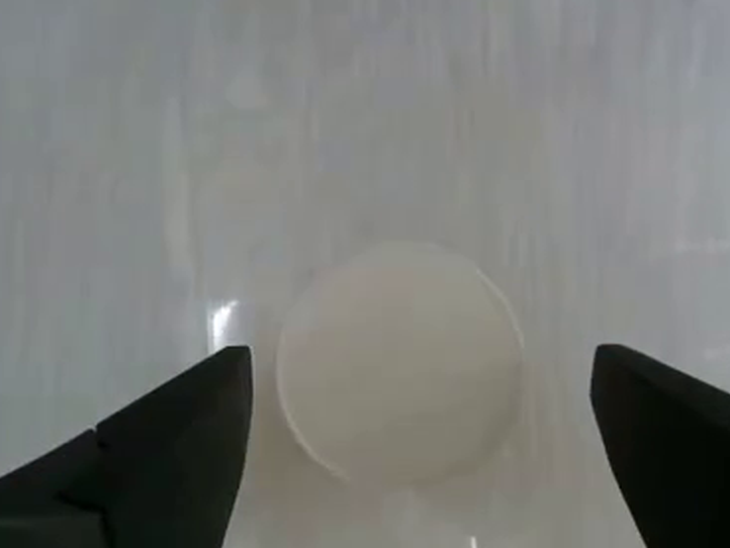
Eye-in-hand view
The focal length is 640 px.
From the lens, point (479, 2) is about 20.1 cm away.
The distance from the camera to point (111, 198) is 17.8 cm.
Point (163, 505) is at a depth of 7.3 cm.
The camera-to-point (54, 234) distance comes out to 17.5 cm.
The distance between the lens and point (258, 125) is 18.6 cm.
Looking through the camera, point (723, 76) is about 19.4 cm away.
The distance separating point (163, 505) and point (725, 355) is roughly 16.0 cm.
